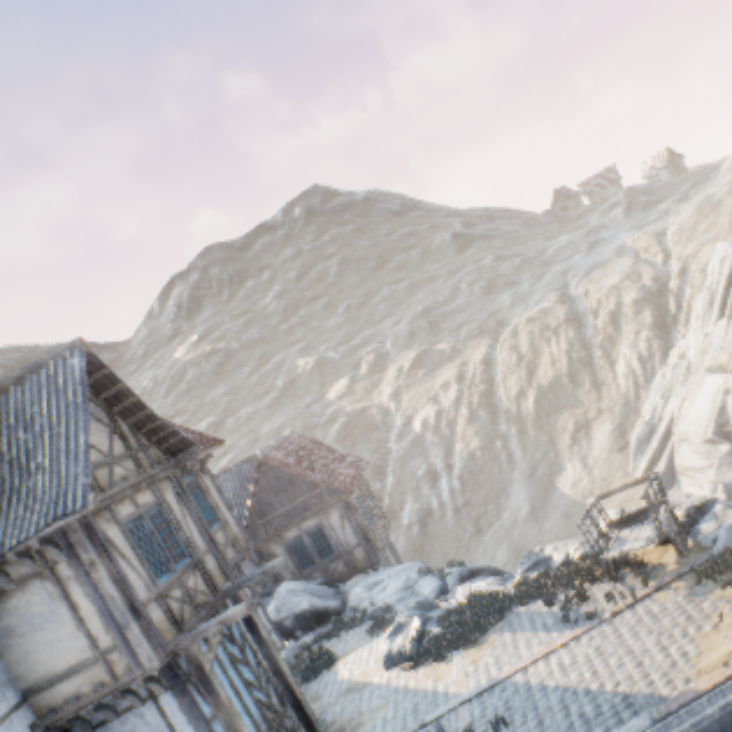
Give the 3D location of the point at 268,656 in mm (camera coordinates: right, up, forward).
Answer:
(-1941, -6338, 16920)

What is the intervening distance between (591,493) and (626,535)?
33.4 m

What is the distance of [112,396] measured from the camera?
55.0 ft

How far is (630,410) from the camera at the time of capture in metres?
51.5

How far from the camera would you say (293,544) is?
3017 cm

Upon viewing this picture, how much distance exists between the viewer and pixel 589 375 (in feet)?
189

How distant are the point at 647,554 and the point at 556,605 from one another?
2.40 meters

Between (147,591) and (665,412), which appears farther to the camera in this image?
(665,412)

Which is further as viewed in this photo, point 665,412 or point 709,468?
point 665,412

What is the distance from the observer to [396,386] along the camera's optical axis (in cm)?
7713

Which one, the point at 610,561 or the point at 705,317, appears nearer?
the point at 610,561

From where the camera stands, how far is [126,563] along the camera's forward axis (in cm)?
1457

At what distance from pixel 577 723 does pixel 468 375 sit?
59.0 meters

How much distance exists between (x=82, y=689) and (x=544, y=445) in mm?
44954

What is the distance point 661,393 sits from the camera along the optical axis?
48.3 meters

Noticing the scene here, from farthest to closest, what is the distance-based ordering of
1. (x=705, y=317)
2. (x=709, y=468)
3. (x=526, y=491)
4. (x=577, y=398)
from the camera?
(x=577, y=398) > (x=526, y=491) > (x=705, y=317) > (x=709, y=468)

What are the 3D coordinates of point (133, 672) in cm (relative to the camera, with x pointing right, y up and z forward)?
(-385, -532, 1388)

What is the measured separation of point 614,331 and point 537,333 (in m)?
8.97

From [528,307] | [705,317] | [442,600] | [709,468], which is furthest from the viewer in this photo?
[528,307]

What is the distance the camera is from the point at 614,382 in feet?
180

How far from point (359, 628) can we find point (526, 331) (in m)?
49.1

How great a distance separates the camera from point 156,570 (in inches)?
602

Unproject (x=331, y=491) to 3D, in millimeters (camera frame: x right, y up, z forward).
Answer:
(-1073, -4918, 29819)
